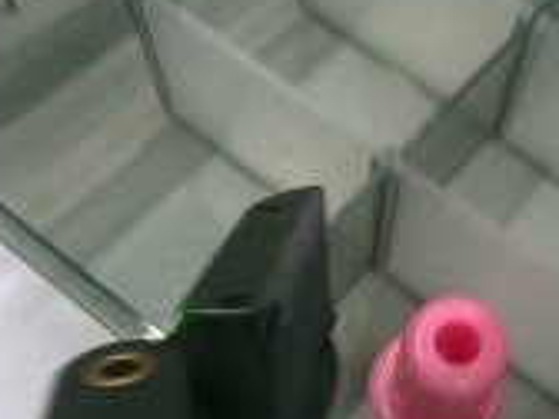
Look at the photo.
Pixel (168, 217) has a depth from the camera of 17.2 cm.
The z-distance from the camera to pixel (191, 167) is 17.8 cm.
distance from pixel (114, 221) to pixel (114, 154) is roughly 1.8 cm
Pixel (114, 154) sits 18.0 cm from the camera.
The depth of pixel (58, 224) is 17.1 cm.
